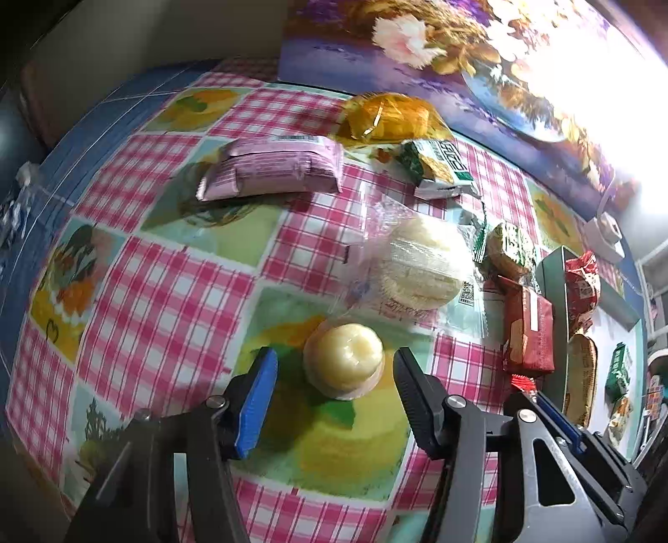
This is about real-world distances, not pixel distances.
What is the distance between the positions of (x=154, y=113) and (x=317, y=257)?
12.69 inches

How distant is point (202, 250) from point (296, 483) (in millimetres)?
163

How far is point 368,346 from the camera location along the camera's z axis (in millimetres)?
116

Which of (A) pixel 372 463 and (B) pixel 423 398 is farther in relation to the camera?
(A) pixel 372 463

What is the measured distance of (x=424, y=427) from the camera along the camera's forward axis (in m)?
0.074

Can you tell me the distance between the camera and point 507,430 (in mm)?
64

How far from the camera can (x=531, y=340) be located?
0.139 m

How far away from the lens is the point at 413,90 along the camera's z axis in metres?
0.235

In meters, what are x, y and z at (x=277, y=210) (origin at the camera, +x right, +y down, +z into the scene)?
(-0.041, -0.056, 0.181)

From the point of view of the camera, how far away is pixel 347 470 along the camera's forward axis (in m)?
0.122

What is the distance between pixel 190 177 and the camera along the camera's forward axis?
18.6cm

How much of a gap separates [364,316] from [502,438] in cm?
11.0

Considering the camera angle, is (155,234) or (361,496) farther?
(155,234)

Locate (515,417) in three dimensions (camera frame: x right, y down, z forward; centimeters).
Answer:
(6.4, 4.6, 6.4)

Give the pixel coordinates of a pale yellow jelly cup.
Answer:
(342,359)

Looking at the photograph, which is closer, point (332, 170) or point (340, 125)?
point (332, 170)

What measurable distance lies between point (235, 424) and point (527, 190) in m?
0.368

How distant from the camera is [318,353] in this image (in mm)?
120
